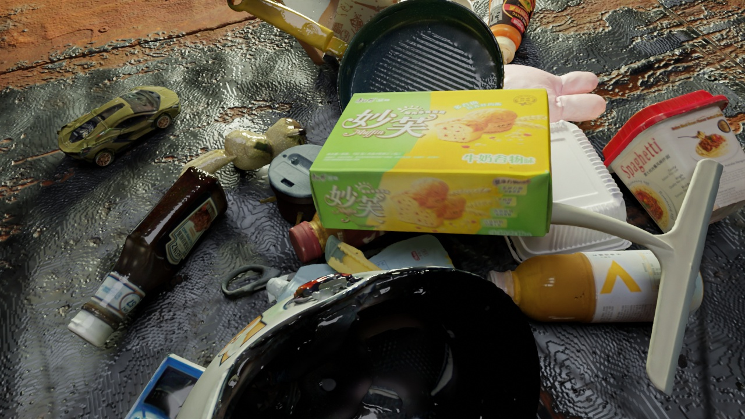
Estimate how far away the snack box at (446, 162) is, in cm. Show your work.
Edges: (309, 169), (550, 168)
Actual size ≈ 23.4 cm
Size in the image = √((550 − 309)² + (169 − 168)²) = 241 px
Focal length ≈ 530 px
Depth = focal length × actual size / size in the image = 530 × 23.4 / 241 = 51.5 cm
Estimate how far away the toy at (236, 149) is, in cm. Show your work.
Edges: (183, 166), (304, 134)
Actual size ≈ 14.8 cm
Size in the image = √((304 − 183)² + (166 − 134)²) = 125 px
Depth = focal length × actual size / size in the image = 530 × 14.8 / 125 = 62.8 cm
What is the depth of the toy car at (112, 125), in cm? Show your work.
Edges: (67, 154), (178, 95)
Actual size ≈ 15.9 cm
Size in the image = √((178 − 67)² + (154 − 95)²) = 126 px
Depth = focal length × actual size / size in the image = 530 × 15.9 / 126 = 66.9 cm
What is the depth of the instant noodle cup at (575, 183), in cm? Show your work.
Edges: (563, 120), (563, 254)
Actual size ≈ 14.8 cm
Size in the image = 254 − 120 = 134 px
Depth = focal length × actual size / size in the image = 530 × 14.8 / 134 = 58.5 cm
